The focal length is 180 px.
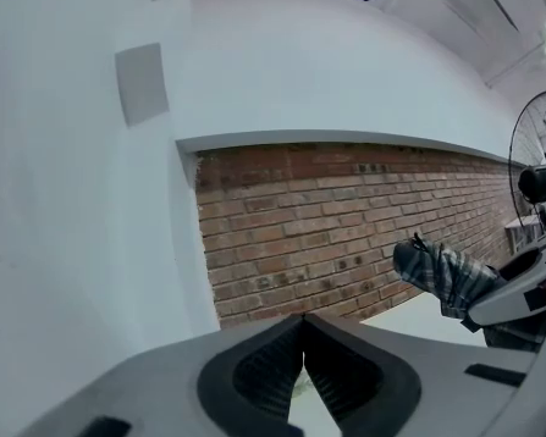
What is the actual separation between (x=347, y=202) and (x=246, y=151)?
0.481 metres

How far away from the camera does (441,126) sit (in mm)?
775

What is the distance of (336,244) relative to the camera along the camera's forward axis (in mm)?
716

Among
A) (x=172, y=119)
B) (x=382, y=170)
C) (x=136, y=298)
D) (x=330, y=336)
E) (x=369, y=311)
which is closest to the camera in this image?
(x=330, y=336)

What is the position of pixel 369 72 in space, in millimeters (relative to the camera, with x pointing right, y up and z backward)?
(472, 775, -737)

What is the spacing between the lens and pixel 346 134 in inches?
26.98

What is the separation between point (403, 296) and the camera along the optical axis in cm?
70.5

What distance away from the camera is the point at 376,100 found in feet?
2.305

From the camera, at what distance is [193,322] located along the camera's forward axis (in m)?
0.441

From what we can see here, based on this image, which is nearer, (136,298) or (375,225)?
(136,298)

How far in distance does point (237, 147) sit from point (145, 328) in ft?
2.283

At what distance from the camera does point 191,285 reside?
500 mm

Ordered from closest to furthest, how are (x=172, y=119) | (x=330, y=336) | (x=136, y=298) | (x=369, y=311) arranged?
(x=330, y=336), (x=136, y=298), (x=172, y=119), (x=369, y=311)

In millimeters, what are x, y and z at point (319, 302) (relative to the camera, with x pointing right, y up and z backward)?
(175, -329, -662)

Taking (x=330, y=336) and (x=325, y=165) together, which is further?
(x=325, y=165)

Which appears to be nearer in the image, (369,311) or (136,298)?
(136,298)

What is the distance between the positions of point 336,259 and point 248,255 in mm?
349

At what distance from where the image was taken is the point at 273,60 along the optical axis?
0.656 metres

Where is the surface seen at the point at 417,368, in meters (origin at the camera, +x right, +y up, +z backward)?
(0.049, -0.053, -0.041)

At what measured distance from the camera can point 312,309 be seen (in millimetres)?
652

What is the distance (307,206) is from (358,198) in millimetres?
253

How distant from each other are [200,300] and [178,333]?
137 millimetres

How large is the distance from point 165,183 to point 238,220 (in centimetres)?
28.8
